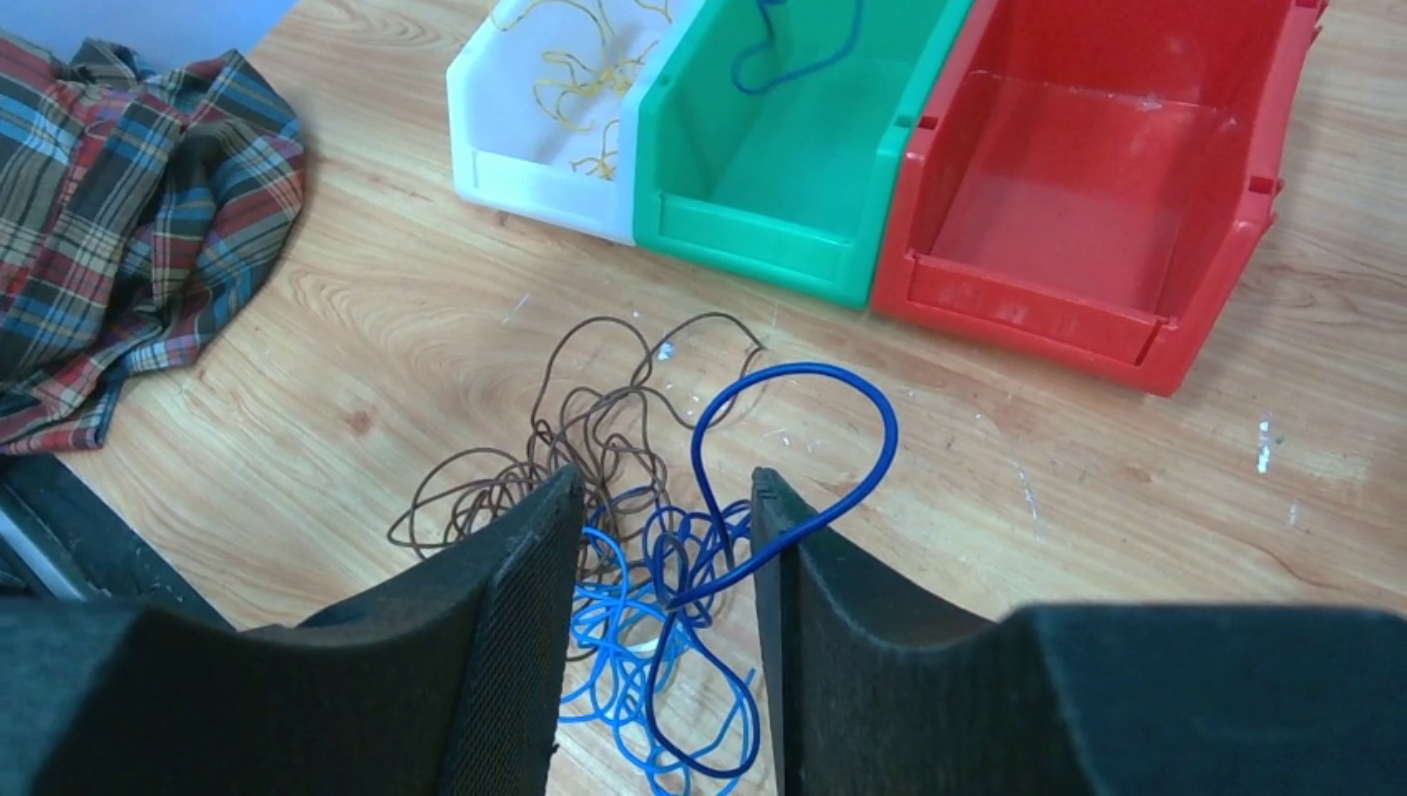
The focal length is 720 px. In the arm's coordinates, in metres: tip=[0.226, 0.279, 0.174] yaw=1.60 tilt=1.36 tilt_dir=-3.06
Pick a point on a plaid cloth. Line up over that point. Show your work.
Plaid cloth: pixel (116, 214)
Going straight down, the gripper lands at: (779, 624)
Offset right in the image: about -0.357 m
Offset up in the image: about 0.227 m
Image right, in the arm's axes = (cos(yaw), sin(yaw)) = (cos(1.60), sin(1.60)) = (-0.029, 1.000)
Image up, in the arm's axes = (-sin(yaw), cos(yaw)) = (-1.000, -0.029)
Move = offset right * image right + offset up * image up = -0.357 * (-0.029, 1.000) + 0.227 * (-1.000, -0.029) = (-0.217, -0.364) m
Goal = tip + move = (0.226, 0.279) + (-0.217, -0.364) = (0.009, -0.085) m
Length of the move = sqrt((-0.217)^2 + (-0.364)^2) = 0.424 m
Lined up already (within 0.02 m)? 0.424 >= 0.02, so no
